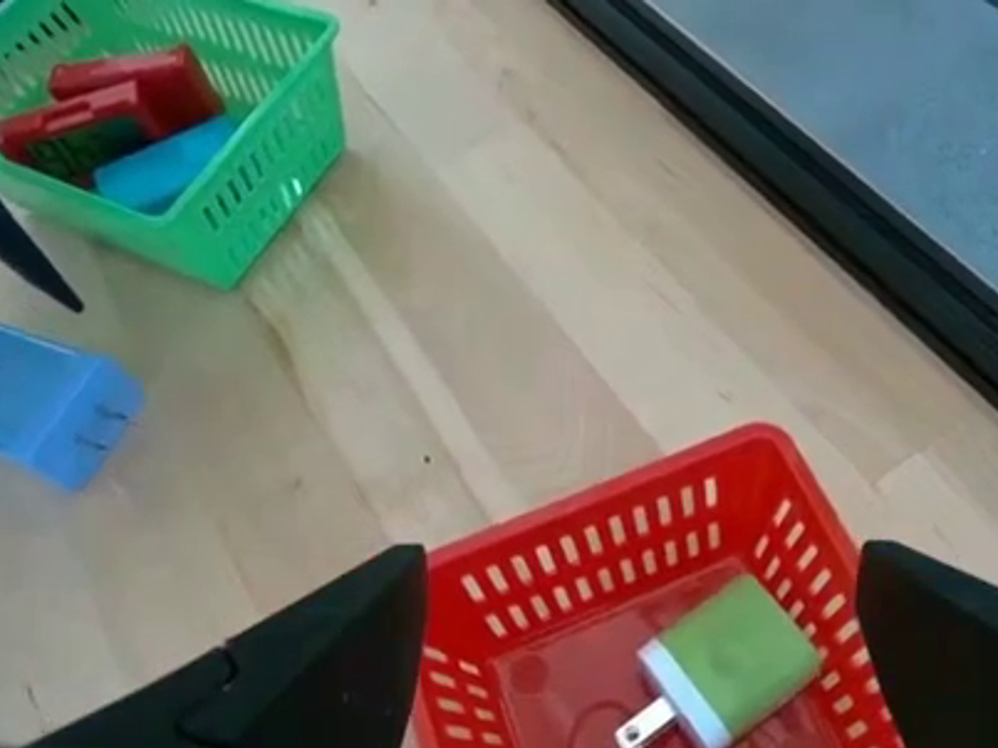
- If arms enter from the left and right edges of the photo and the nearer arm always does the grasp, should the right arm take the green basket seen at (x=157, y=122)?
- no
- Pushing the green basket seen at (x=157, y=122) from its right side in the image, would it travel toward the edge or the middle of the photo?
- the edge
- Rotate the picture 90 degrees clockwise: which edge, bottom or top, is the green-and-white plug now closer to?
- bottom
